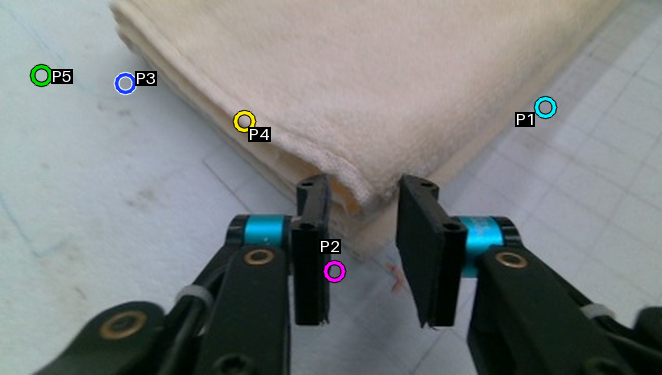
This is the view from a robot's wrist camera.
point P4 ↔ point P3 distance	0.106 meters
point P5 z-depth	0.184 meters
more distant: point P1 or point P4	point P1
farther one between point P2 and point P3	point P3
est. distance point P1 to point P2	0.137 meters
